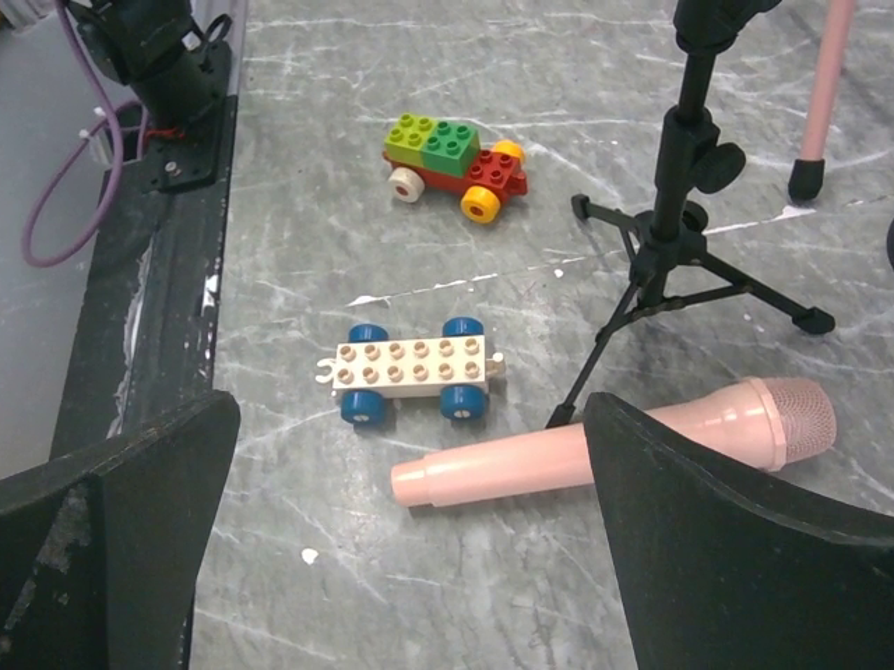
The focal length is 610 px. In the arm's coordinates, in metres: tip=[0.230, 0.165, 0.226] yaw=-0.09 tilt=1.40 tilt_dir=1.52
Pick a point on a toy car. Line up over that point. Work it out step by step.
Toy car: at (382, 369)
Going straight down, the gripper lands at: (496, 563)
Gap right in the picture ≈ -0.063 m
Gap up in the picture ≈ 0.113 m
Picture right, in the arm's axes = (cos(yaw), sin(yaw)) = (cos(-0.09), sin(-0.09)) = (0.996, -0.090)
Picture up, in the arm's axes = (-sin(yaw), cos(yaw)) = (0.090, 0.996)
Move = gap right · picture right + gap up · picture up = -0.063 · (0.996, -0.090) + 0.113 · (0.090, 0.996) = (-0.053, 0.118) m
Goal = tip + move = (0.230, 0.165) + (-0.053, 0.118) = (0.177, 0.283) m
Length of the move = √((-0.053)² + 0.118²) = 0.129 m
Already lined up (within 0.02 m)? 0.129 ≥ 0.02, so no
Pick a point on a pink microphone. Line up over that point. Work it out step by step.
Pink microphone: at (764, 422)
Going straight down, the gripper lands at: (496, 563)
Gap right in the picture ≈ 0.142 m
Gap up in the picture ≈ 0.055 m
Picture right, in the arm's axes = (cos(yaw), sin(yaw)) = (cos(-0.09), sin(-0.09)) = (0.996, -0.090)
Picture up, in the arm's axes = (-sin(yaw), cos(yaw)) = (0.090, 0.996)
Move = gap right · picture right + gap up · picture up = 0.142 · (0.996, -0.090) + 0.055 · (0.090, 0.996) = (0.146, 0.042) m
Goal = tip + move = (0.230, 0.165) + (0.146, 0.042) = (0.376, 0.207) m
Length of the move = √(0.146² + 0.042²) = 0.152 m
Already lined up (within 0.02 m)? 0.152 ≥ 0.02, so no
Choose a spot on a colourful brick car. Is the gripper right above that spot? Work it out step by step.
Colourful brick car: at (436, 157)
Going straight down, the gripper lands at: (496, 563)
Gap right in the picture ≈ -0.024 m
Gap up in the picture ≈ 0.271 m
Picture right, in the arm's axes = (cos(yaw), sin(yaw)) = (cos(-0.09), sin(-0.09)) = (0.996, -0.090)
Picture up, in the arm's axes = (-sin(yaw), cos(yaw)) = (0.090, 0.996)
Move = gap right · picture right + gap up · picture up = -0.024 · (0.996, -0.090) + 0.271 · (0.090, 0.996) = (0.000, 0.272) m
Goal = tip + move = (0.230, 0.165) + (0.000, 0.272) = (0.230, 0.437) m
Length of the move = √(0.000² + 0.272²) = 0.272 m
Lined up (within 0.02 m)? 0.272 ≥ 0.02, so no
